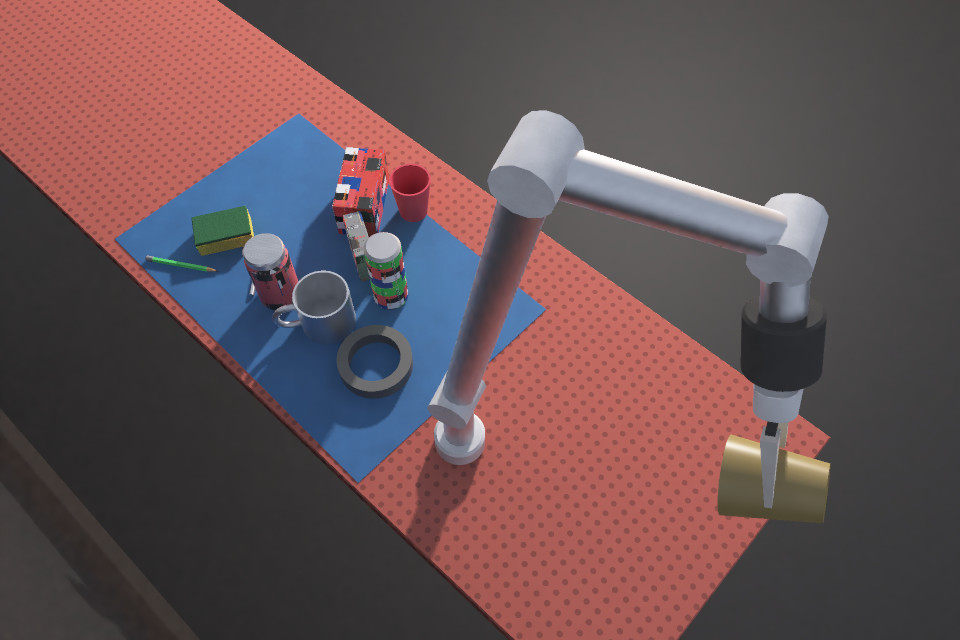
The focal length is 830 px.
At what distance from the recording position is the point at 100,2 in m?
1.636

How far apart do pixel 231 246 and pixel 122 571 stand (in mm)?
782

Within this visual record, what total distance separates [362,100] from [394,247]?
65.72 inches

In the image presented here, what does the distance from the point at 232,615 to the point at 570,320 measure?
3.756ft

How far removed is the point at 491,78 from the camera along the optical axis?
274.0 centimetres

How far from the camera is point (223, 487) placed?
202.7 cm

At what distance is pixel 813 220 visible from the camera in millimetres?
677

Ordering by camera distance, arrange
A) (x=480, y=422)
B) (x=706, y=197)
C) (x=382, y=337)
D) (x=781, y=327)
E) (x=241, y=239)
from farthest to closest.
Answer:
(x=241, y=239), (x=382, y=337), (x=480, y=422), (x=781, y=327), (x=706, y=197)

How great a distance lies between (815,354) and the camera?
2.368 feet

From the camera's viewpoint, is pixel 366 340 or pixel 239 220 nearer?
pixel 366 340

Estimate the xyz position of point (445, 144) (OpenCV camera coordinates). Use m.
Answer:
(-0.108, -0.549, 2.593)

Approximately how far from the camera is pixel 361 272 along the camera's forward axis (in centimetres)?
127.1

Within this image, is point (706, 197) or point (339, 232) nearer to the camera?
point (706, 197)

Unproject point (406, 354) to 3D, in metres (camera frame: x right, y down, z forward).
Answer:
(-0.106, 0.050, 1.199)

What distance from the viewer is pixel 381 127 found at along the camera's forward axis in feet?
4.793

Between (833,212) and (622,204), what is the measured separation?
2.066 metres

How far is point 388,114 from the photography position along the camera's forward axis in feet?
8.726
